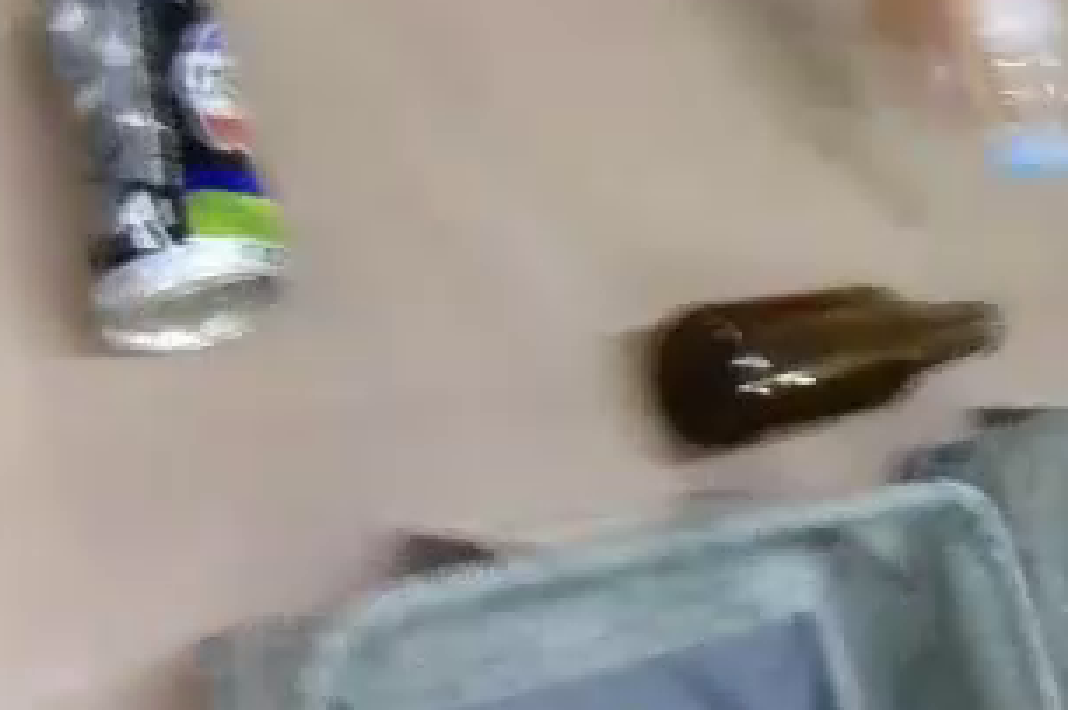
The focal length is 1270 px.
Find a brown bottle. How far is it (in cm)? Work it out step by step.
Location: (747, 368)
Edge pixels: (819, 290), (836, 415)
Size in pixels = √((836 − 819)² + (415 − 290)²) = 126 px
Actual size ≈ 4.9 cm
Distance = focal length × actual size / size in pixels = 1270 × 4.9 / 126 = 49.4 cm
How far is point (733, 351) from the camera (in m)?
0.45
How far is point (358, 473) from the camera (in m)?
0.39
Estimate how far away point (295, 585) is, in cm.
36.7
